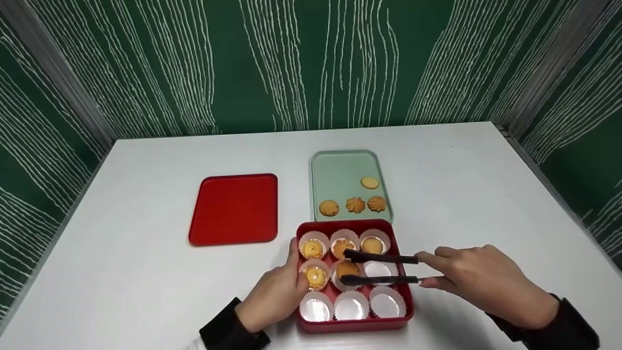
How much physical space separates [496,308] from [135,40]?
83.3 cm

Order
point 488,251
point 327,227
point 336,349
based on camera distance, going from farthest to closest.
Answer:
point 327,227 → point 336,349 → point 488,251

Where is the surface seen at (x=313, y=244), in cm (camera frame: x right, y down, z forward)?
(0.5, 13.8, 55.5)

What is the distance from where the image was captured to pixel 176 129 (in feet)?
2.723

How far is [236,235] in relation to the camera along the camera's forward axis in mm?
578

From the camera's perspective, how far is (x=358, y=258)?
50.0 centimetres

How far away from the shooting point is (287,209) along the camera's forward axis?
2.049 feet

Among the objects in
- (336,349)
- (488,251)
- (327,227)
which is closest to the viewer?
(488,251)

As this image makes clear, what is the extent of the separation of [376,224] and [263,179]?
0.287 meters

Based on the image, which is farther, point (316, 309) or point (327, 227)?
point (327, 227)

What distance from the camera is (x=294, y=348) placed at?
17.34 inches

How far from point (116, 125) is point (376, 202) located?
75.8 cm

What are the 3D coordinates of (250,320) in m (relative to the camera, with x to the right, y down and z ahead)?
(-0.082, 0.197, 0.372)

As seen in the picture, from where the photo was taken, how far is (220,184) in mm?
662

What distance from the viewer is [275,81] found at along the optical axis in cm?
72.2

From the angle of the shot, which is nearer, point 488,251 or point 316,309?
point 488,251

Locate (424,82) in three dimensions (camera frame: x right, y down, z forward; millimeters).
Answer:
(302, -243, 754)

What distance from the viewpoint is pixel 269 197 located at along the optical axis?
0.645 m

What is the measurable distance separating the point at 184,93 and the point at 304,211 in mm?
449

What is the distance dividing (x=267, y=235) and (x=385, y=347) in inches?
11.58

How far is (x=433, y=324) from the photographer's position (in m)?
0.466

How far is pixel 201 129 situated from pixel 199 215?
12.90 inches

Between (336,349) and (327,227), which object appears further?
(327,227)
